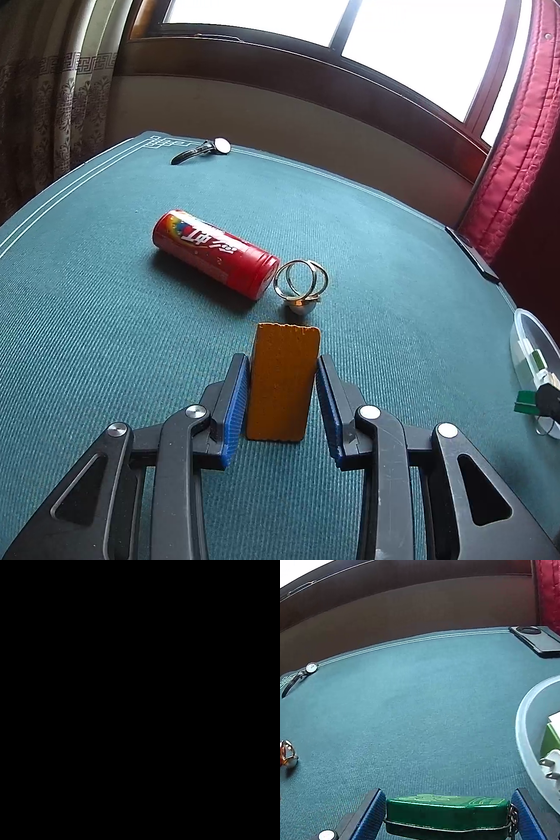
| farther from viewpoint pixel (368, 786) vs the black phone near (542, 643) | black phone near (542, 643) |
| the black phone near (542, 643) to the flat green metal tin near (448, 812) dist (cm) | 39.6 |
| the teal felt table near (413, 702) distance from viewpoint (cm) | 29.8 |
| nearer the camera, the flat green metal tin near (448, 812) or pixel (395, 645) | flat green metal tin near (448, 812) |
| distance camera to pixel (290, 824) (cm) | 17.9 |
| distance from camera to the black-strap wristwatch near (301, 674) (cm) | 49.3 |
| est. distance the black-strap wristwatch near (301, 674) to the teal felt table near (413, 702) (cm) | 35.4 |
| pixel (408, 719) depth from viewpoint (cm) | 27.0 |
